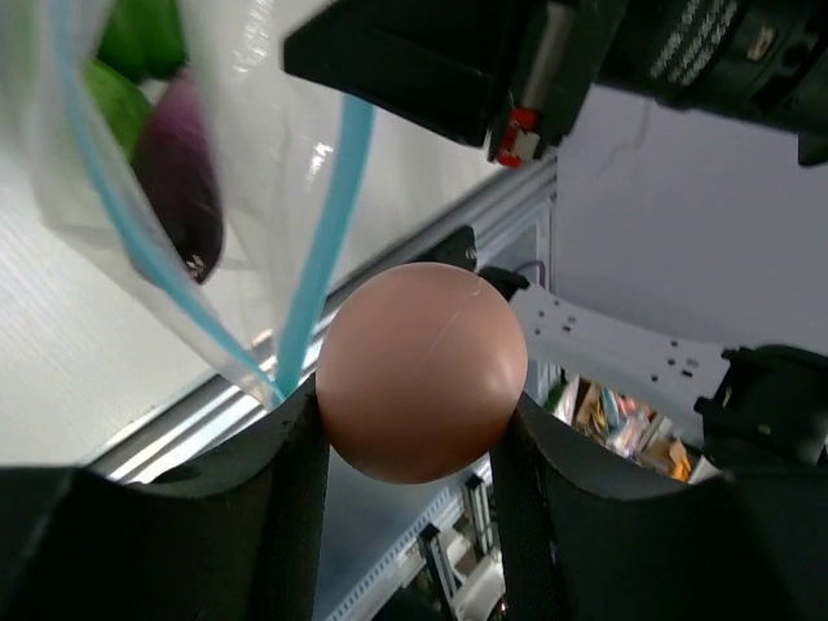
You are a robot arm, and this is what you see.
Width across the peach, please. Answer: 5.2 cm
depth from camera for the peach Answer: 11.4 cm
